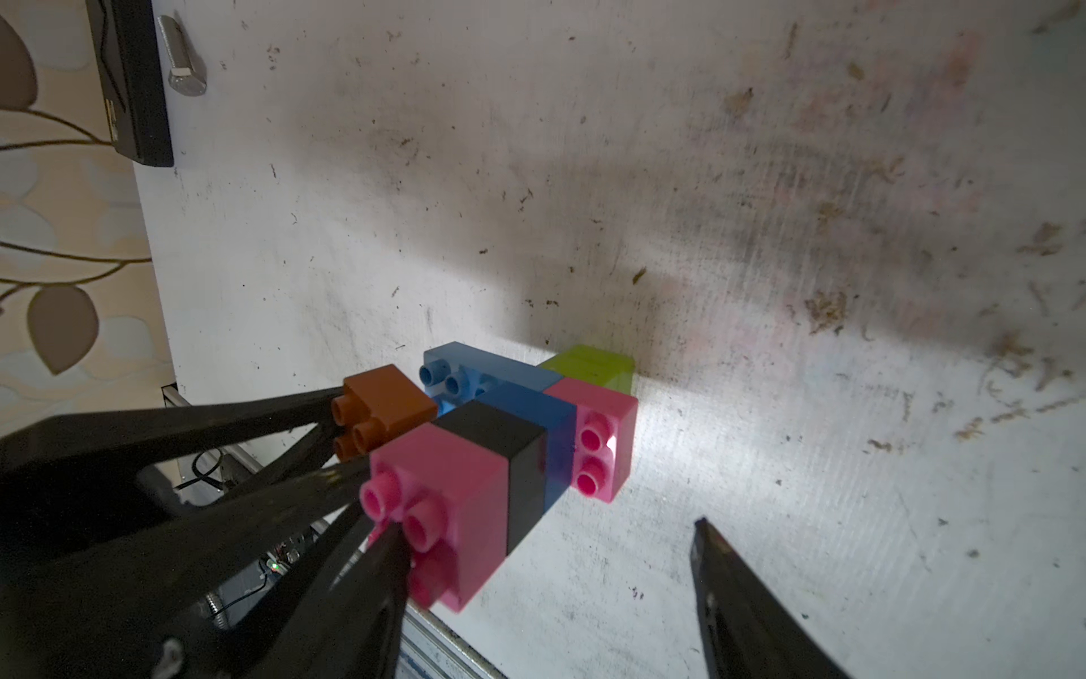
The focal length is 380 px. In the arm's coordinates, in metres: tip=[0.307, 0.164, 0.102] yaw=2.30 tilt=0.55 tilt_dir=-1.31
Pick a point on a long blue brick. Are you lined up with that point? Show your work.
Long blue brick: pixel (465, 371)
Where the gripper would land: (615, 462)
Gap right in the picture ≈ -0.070 m
Gap up in the picture ≈ 0.017 m
Picture right, in the arm's axes = (cos(yaw), sin(yaw)) = (cos(2.30), sin(2.30)) = (-0.666, 0.746)
Picture up, in the arm's axes = (-sin(yaw), cos(yaw)) = (-0.746, -0.666)
Move = gap right × picture right + gap up × picture up = -0.070 × (-0.666, 0.746) + 0.017 × (-0.746, -0.666) = (0.034, -0.064) m
Goal = tip + move = (0.307, 0.164) + (0.034, -0.064) = (0.341, 0.100) m
Length of the move = √(0.034² + (-0.064)²) = 0.072 m
Lined up (within 0.02 m)? 0.072 ≥ 0.02, so no
